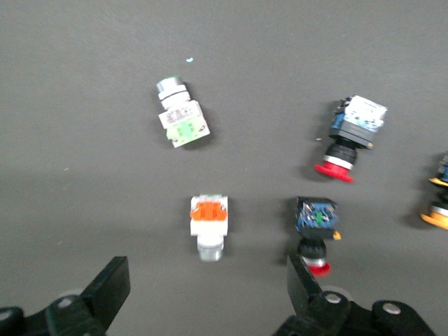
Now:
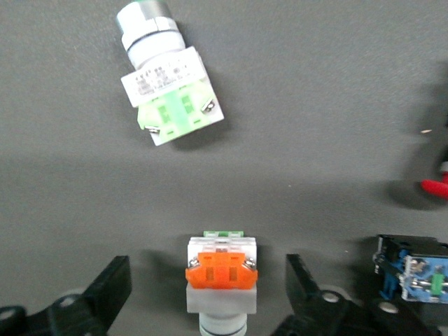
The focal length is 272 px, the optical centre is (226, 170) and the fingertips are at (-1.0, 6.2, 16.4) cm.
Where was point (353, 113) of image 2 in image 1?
[280, 130]
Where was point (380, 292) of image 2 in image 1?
[297, 228]
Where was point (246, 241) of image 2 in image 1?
[222, 198]
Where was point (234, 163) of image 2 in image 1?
[216, 156]
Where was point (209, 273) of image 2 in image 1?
[202, 213]
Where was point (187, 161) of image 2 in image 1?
[190, 156]
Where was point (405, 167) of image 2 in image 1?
[309, 158]
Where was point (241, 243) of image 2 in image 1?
[219, 199]
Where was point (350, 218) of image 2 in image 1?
[280, 186]
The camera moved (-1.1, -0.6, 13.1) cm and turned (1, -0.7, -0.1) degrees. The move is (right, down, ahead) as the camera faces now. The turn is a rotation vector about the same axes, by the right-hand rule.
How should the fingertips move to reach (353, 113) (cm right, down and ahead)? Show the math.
Same point in image 1: (280, 130)
Lens distortion: small
With the camera's turn undone = (280, 130) rotated by (-1, 0.7, 0.1) degrees = (283, 135)
Parallax in x = 283 - 353 = -70 px
Pixels from centre = 283 - 226 = 57 px
Depth = (focal length · move right - pixels from centre · move ahead) / parallax = (272 · (-1.1) - 57 · 13.1) / (-70) = (-299.2 - 746.7) / (-70) = -1045.9 / (-70) = 14.9 cm
Right of the camera = (x - centre x) · depth / focal length = (353 - 226) · 14.9 / 272 = 7.0 cm
Down from the camera = (y - centre y) · depth / focal length = (113 - 170) · 14.9 / 272 = -3.1 cm
From the fingertips = (right, down, depth) - fingertips = (7.0, -3.1, 14.9) - (-1.0, 6.2, 16.4) = (8.0, -9.3, -1.5) cm
If I closed now, would that point be between the fingertips? no
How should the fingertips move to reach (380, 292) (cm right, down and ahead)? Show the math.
Same point in image 1: (297, 228)
Lens distortion: small
With the camera's turn undone = (297, 228) rotated by (-1, 0.7, 0.1) degrees = (301, 233)
Parallax in x = 301 - 380 = -79 px
Pixels from centre = 301 - 226 = 75 px
Depth = (focal length · move right - pixels from centre · move ahead) / parallax = (272 · (-1.1) - 75 · 13.1) / (-79) = (-299.2 - 982.5) / (-79) = -1281.7 / (-79) = 16.2 cm
Right of the camera ≈ 9.3 cm
Down from the camera ≈ 7.4 cm
From the fingertips = (right, down, depth) - fingertips = (9.3, 7.4, 16.2) - (-1.0, 6.2, 16.4) = (10.3, 1.2, -0.2) cm
If I closed now, would that point be between the fingertips? no
